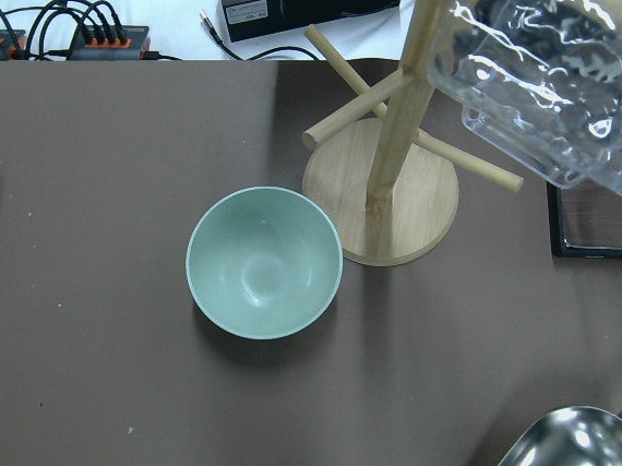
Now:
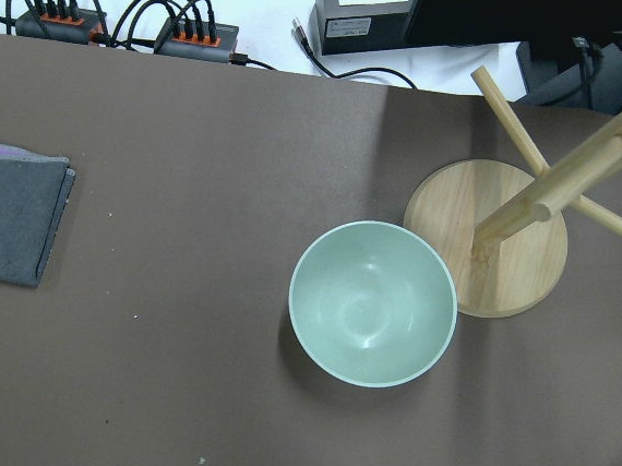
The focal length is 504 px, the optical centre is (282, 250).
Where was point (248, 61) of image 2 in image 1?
[159, 57]
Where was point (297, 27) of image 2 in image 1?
[203, 19]
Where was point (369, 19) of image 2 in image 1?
[264, 1]
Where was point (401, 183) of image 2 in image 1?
[297, 151]
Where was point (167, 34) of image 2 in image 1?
[77, 41]
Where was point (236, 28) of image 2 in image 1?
[145, 28]
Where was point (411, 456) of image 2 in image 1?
[324, 403]
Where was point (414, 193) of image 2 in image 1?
[309, 159]
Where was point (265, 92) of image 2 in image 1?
[164, 82]
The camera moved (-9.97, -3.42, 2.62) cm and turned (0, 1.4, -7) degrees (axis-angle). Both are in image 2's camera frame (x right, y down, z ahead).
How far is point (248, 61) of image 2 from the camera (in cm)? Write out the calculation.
Match in image 1: (159, 57)
Lens distortion: small
Without the rotation = (159, 57) rotated by (0, -1.4, 7) degrees = (171, 42)
Parallax in x = 171 - 248 = -77 px
Pixels from centre = 171 - 282 = -111 px
Depth = (focal length * move right - pixels from centre * move ahead) / parallax = (504 * (-9.97) - (-111) * 2.62) / (-77) = (-5024.88 - (-290.82)) / (-77) = -4734.06 / (-77) = 61.5 cm
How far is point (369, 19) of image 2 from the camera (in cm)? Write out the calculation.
Match in image 1: (264, 1)
Lens distortion: small
Without the rotation = (264, 1) rotated by (0, -1.4, 7) degrees = (282, 0)
Parallax in x = 282 - 369 = -87 px
Pixels from centre = 282 - 282 = 0 px
Depth = (focal length * move right - pixels from centre * move ahead) / parallax = (504 * (-9.97) - 0 * 2.62) / (-87) = (-5024.88 - 0) / (-87) = -5024.88 / (-87) = 57.8 cm
